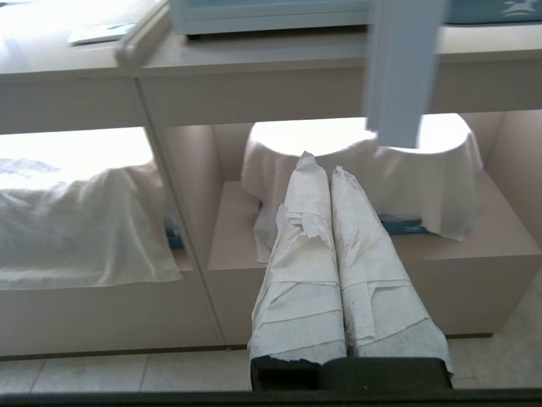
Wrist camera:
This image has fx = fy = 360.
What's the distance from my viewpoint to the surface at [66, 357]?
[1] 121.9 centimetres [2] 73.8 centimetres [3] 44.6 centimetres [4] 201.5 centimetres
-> 1
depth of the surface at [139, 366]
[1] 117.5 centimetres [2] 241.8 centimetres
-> 1
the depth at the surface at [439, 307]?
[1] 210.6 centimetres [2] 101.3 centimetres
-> 2
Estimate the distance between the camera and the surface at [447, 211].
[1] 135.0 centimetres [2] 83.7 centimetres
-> 2
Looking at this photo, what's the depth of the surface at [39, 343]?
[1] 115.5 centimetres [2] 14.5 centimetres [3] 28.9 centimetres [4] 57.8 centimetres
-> 1
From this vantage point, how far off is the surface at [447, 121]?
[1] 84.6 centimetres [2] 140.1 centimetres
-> 1
